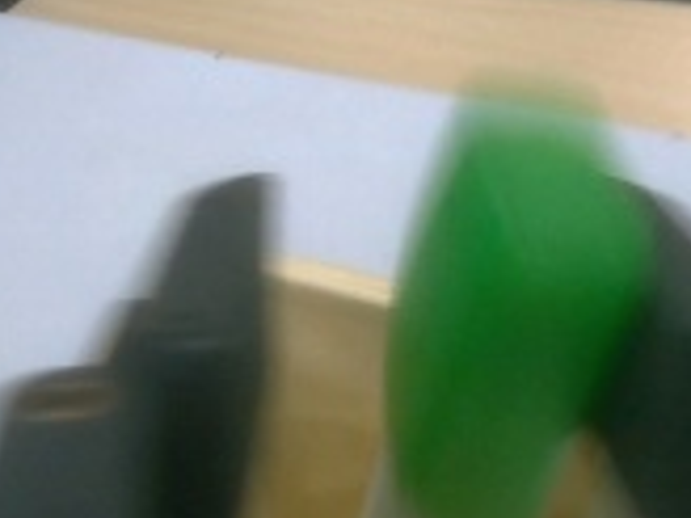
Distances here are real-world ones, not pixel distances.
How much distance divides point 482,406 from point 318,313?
7.0cm

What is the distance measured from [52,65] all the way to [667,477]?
0.405m

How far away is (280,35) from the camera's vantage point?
42.9cm

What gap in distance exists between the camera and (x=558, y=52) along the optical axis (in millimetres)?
372

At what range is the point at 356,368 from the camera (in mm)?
159

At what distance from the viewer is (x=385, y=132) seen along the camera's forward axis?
0.338 meters

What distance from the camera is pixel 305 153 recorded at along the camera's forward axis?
0.341 meters

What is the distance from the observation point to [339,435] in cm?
17.6

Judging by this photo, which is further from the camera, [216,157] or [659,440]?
[216,157]

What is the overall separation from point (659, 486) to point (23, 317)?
0.280 metres

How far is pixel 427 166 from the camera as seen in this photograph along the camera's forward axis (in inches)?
12.60

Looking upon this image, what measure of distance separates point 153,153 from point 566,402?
0.301 metres

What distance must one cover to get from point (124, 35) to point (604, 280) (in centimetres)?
42.7

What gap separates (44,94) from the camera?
414 mm

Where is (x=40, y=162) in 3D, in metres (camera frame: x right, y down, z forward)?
(-0.128, -0.041, 0.380)

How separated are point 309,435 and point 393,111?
190 mm

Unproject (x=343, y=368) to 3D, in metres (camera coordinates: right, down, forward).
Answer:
(0.000, 0.019, 0.161)

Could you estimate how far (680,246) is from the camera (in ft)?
0.279

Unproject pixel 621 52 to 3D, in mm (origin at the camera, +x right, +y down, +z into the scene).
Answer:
(111, -83, 363)
